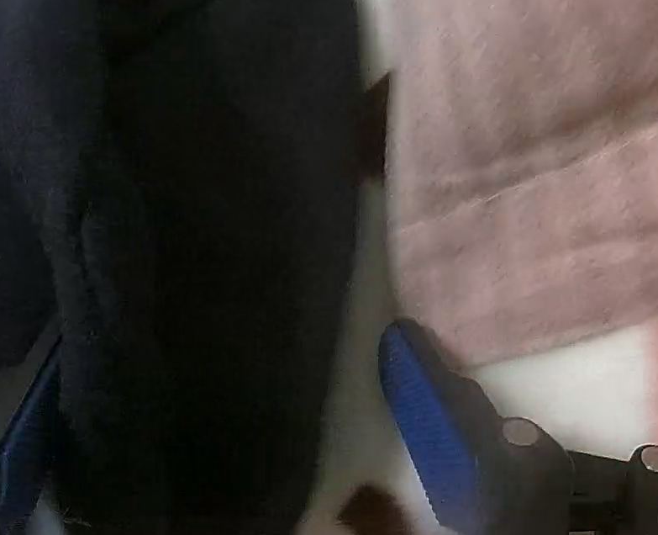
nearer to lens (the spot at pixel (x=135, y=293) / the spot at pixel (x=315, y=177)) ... spot at pixel (x=135, y=293)
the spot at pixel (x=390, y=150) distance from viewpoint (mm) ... 143
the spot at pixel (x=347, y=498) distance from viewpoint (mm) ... 121
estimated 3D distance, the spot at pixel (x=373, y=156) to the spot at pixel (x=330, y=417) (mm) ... 73
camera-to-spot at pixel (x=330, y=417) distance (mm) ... 130
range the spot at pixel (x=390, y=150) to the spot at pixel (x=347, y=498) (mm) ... 94
